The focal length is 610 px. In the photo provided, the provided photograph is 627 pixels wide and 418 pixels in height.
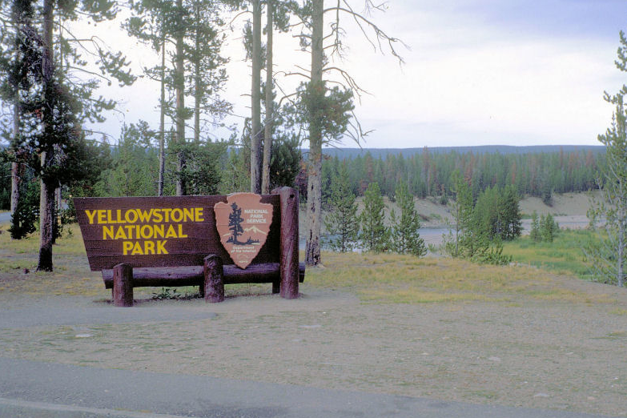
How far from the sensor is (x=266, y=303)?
1173 centimetres

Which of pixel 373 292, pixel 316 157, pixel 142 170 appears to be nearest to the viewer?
pixel 373 292

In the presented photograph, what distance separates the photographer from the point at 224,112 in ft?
102

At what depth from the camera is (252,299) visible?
1245cm

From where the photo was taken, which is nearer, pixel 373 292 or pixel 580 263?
pixel 373 292

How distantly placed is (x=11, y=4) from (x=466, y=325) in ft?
46.3

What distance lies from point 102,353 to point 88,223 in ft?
16.3

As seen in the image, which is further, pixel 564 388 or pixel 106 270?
pixel 106 270

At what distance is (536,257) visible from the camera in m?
72.7

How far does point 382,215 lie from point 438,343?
120 ft

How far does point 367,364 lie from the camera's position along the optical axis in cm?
675

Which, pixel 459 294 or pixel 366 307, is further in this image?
pixel 459 294

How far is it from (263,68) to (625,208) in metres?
19.7

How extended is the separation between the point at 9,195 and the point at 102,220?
67276mm

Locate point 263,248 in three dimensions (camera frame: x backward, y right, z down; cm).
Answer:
(-1258, -103, 81)

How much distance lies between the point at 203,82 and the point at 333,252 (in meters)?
11.1

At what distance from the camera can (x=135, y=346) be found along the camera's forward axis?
7712 millimetres

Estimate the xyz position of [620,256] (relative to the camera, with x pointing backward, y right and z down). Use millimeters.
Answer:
(-30010, 15062, 2339)

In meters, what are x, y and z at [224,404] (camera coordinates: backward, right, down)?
(-5.18, -0.75, 1.65)

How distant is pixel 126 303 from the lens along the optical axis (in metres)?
11.6

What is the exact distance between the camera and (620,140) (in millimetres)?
29828

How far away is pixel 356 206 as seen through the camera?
4806 cm

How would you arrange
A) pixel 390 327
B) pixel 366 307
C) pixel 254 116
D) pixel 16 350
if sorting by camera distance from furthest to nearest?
pixel 254 116 → pixel 366 307 → pixel 390 327 → pixel 16 350
